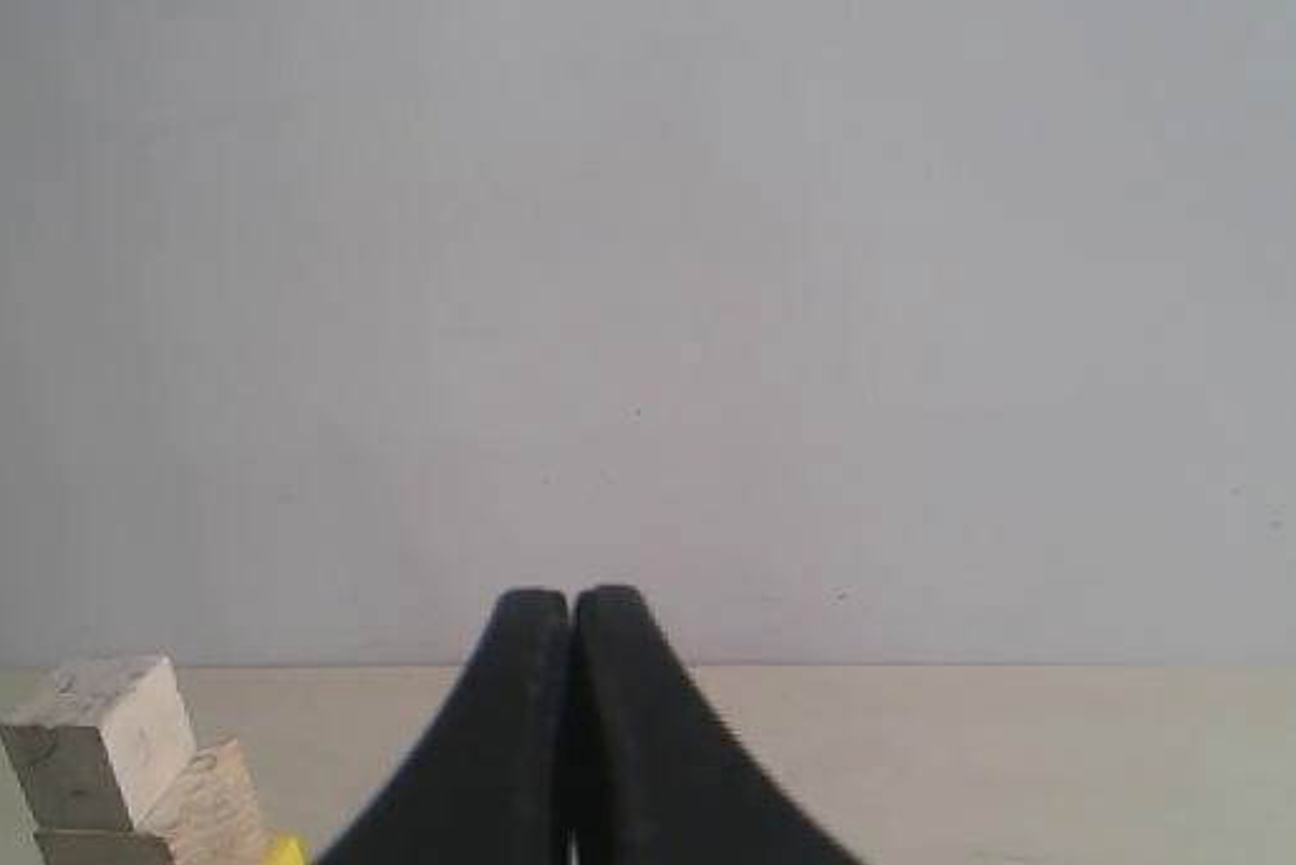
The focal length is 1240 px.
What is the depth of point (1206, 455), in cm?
59.1
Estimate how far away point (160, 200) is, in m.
0.711
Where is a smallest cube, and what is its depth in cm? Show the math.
Position in the image: (102, 737)
Edge pixels: (73, 662), (129, 829)
Span in the image = √((129 − 73)² + (829 − 662)²) = 176 px
Real span ≈ 5.8 cm
Distance from the camera = focal length × real span ÷ span in the image = 1240 × 5.8 ÷ 176 = 40.9 cm
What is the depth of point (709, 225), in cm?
62.2
